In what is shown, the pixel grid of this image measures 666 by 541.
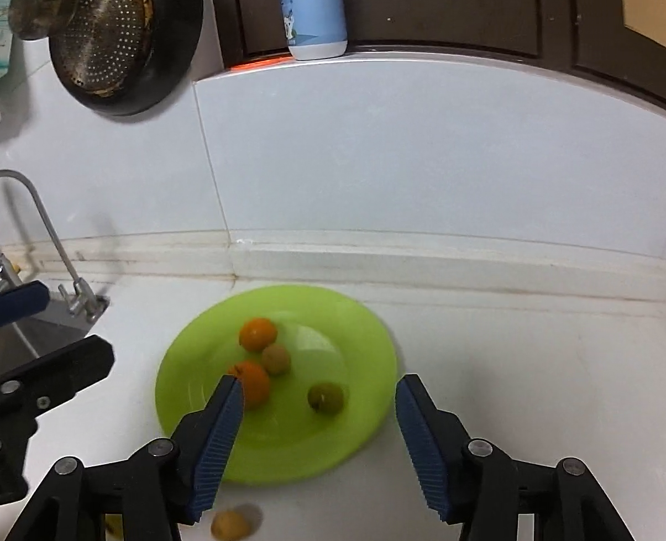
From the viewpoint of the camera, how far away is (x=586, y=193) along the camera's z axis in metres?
0.289

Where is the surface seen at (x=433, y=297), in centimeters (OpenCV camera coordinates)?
(11.2, 2.9, 36.9)

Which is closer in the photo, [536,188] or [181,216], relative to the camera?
[536,188]

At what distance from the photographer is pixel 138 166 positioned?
0.364 m

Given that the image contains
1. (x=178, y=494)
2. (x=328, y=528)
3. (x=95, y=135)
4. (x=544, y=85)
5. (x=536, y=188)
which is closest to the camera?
(x=178, y=494)

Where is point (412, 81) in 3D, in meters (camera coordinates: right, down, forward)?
(0.073, -0.172, 0.269)

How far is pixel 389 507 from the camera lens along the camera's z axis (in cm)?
19.5

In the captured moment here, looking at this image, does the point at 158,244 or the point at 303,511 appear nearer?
the point at 303,511

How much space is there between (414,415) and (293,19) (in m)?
0.328

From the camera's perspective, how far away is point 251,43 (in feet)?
1.051

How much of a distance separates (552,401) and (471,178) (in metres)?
0.227

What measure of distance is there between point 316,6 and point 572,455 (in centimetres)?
44.8

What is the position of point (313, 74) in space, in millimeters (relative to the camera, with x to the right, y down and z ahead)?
(-16, -182, 280)

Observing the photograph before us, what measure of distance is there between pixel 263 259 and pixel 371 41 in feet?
0.927

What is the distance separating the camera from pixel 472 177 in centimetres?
31.3

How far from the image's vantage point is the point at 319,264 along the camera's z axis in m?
0.393

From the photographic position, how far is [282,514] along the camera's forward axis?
7.63 inches

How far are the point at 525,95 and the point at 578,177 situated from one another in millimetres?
106

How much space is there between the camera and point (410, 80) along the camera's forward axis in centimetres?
26.9

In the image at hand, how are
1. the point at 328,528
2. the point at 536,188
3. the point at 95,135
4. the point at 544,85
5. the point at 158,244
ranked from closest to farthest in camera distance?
the point at 328,528, the point at 544,85, the point at 536,188, the point at 95,135, the point at 158,244

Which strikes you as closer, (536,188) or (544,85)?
(544,85)

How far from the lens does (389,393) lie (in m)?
0.254

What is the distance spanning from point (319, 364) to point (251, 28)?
1.219ft
